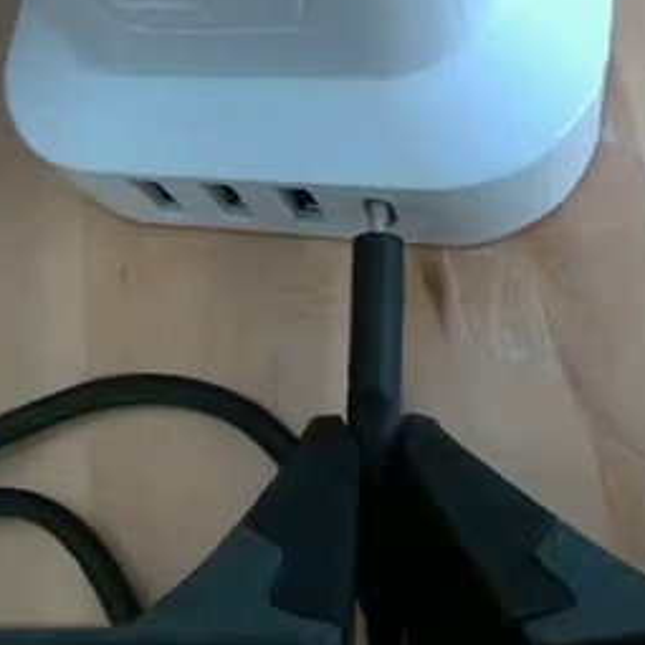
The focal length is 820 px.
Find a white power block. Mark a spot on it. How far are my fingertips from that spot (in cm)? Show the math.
Where the fingertips would meet: at (378, 455), depth ≈ 10.9 cm
White power block: at (312, 39), depth ≈ 9.2 cm
Ahead = object depth - fingertip depth = 9.2 - 10.9 = -1.7 cm
Right of the fingertips ≈ -0.9 cm
Down from the fingertips ≈ -4.9 cm
Straight-line distance = √(ahead² + right² + down²) = √((-1.7)² + (-0.9)² + (-4.9)²) = 5.3 cm
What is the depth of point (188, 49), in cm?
9.7
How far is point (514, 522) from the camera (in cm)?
7.5
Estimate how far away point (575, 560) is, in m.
0.07
